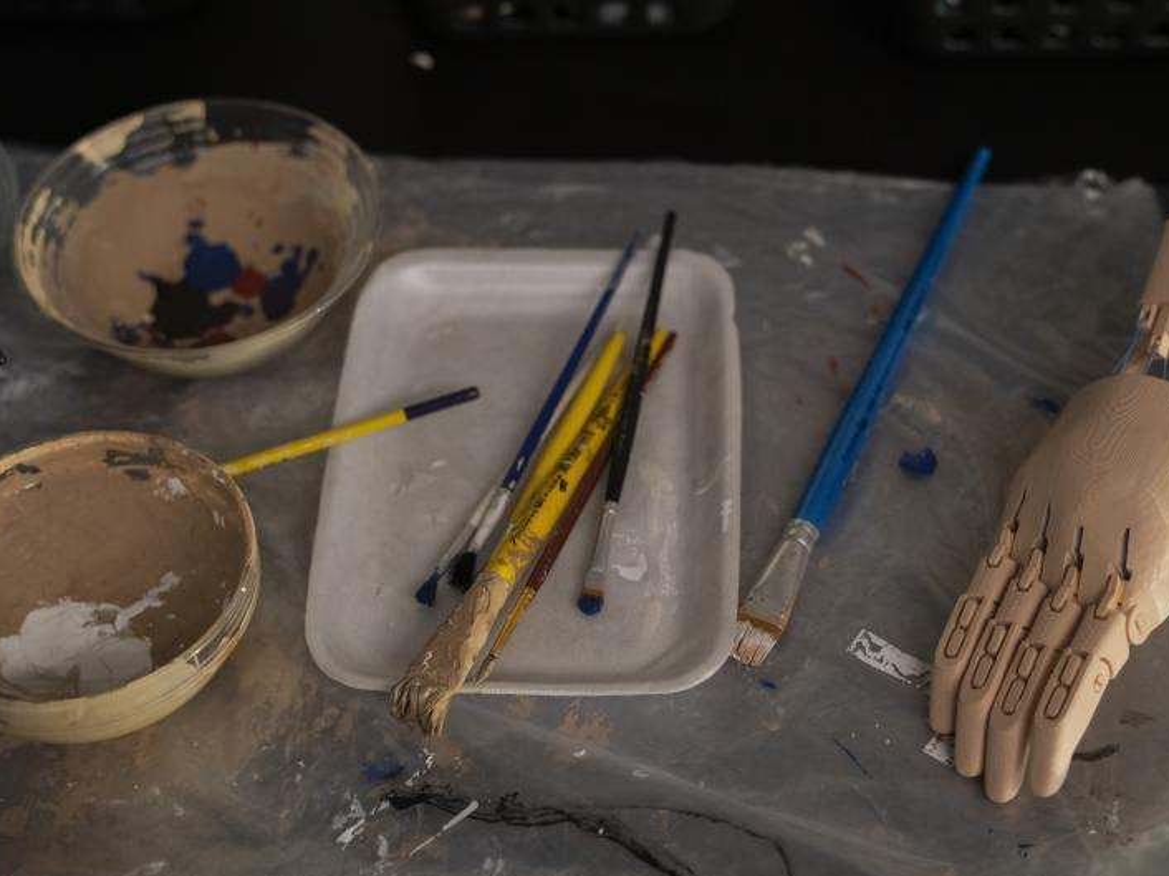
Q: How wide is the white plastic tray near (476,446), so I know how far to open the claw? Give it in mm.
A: Something like 185 millimeters.
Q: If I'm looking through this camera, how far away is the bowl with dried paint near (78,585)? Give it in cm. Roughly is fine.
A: Approximately 86 centimeters.
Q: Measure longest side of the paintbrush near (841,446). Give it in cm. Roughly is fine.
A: About 22 centimeters, I think.
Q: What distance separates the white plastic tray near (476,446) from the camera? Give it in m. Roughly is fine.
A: Roughly 0.92 meters.
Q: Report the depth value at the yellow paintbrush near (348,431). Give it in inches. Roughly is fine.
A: It's roughly 36 inches from the lens.
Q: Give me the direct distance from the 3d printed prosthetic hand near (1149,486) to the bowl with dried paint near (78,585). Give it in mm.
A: Around 403 millimeters, point to point.
